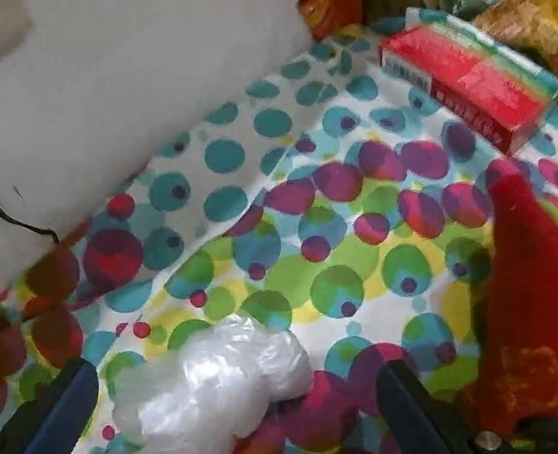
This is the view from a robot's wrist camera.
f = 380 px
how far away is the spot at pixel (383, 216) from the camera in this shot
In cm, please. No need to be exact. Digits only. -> 18
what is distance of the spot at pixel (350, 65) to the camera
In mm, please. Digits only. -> 255
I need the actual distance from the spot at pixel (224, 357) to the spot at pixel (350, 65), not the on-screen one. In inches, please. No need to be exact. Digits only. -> 9
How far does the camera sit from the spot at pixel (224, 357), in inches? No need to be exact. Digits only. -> 5
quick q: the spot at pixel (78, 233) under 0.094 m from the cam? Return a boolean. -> False
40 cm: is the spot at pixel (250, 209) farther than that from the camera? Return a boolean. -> False
